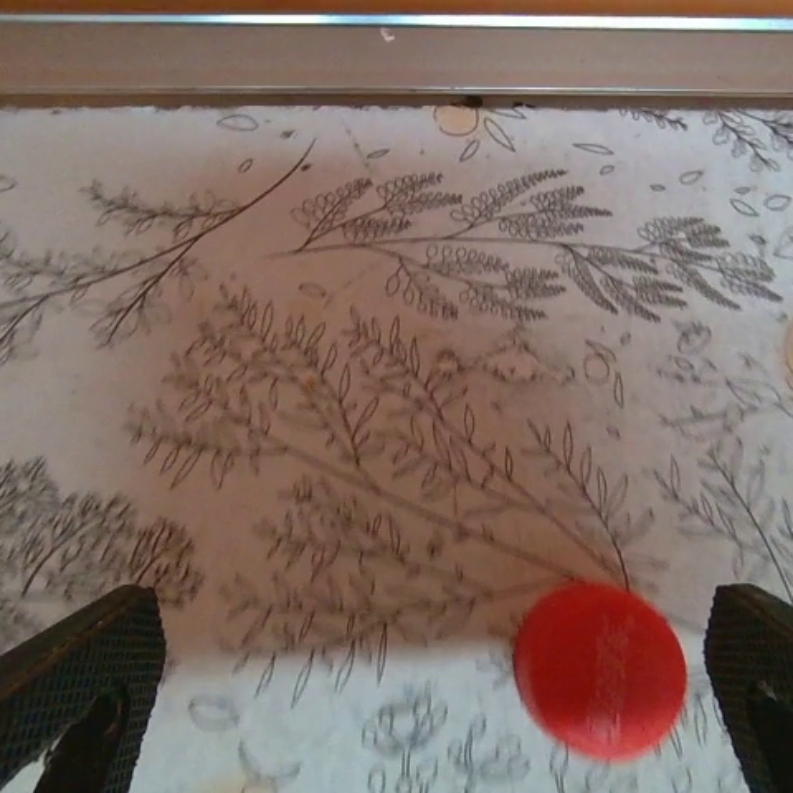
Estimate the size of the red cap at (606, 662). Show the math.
Real size ≈ 2.9 cm
Opposite edges: (551, 736), (649, 605)
Apparent size = √((649 - 551)² + (736 - 605)²) = 164 px
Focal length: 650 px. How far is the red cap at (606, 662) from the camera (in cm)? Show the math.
Distance = focal length × real size / apparent size = 650 × 2.9 / 164 = 11.5 cm
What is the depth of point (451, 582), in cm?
12.6
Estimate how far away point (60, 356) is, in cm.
13.3
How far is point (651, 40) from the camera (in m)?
0.168
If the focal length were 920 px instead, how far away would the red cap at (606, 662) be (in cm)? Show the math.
Distance = focal length × real size / apparent size = 920 × 2.9 / 164 = 16.3 cm
